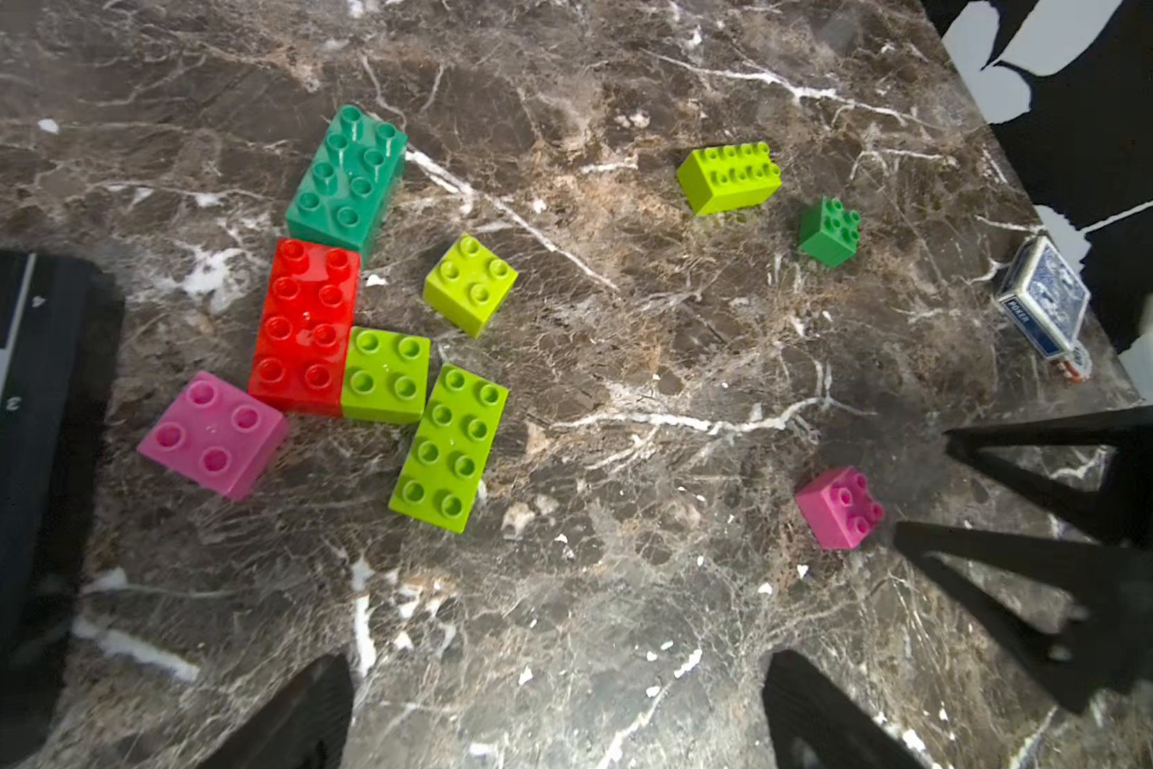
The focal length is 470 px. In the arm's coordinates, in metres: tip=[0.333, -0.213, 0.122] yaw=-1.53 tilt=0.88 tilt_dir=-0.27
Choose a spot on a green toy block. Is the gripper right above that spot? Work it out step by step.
Green toy block: pixel (457, 428)
Where the gripper would land: (460, 632)
Gap right in the picture ≈ -0.008 m
Gap up in the picture ≈ 0.076 m
Picture right, in the arm's axes = (cos(yaw), sin(yaw)) = (cos(-1.53), sin(-1.53)) = (0.041, -0.999)
Picture up, in the arm's axes = (-sin(yaw), cos(yaw)) = (0.999, 0.041)
Move = gap right · picture right + gap up · picture up = -0.008 · (0.041, -0.999) + 0.076 · (0.999, 0.041) = (0.076, 0.011) m
Target = tip + move = (0.333, -0.213) + (0.076, 0.011) = (0.409, -0.202) m
Distance to move = √(0.076² + 0.011²) = 0.077 m
Lined up (within 0.02 m)? 0.077 ≥ 0.02, so no
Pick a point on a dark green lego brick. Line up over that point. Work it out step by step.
Dark green lego brick: pixel (335, 213)
Where the gripper would land: (460, 632)
Gap right in the picture ≈ -0.067 m
Gap up in the picture ≈ 0.157 m
Picture right, in the arm's axes = (cos(yaw), sin(yaw)) = (cos(-1.53), sin(-1.53)) = (0.041, -0.999)
Picture up, in the arm's axes = (-sin(yaw), cos(yaw)) = (0.999, 0.041)
Move = gap right · picture right + gap up · picture up = -0.067 · (0.041, -0.999) + 0.157 · (0.999, 0.041) = (0.154, 0.073) m
Target = tip + move = (0.333, -0.213) + (0.154, 0.073) = (0.487, -0.140) m
Distance to move = √(0.154² + 0.073²) = 0.170 m
Already lined up (within 0.02 m)? 0.170 ≥ 0.02, so no
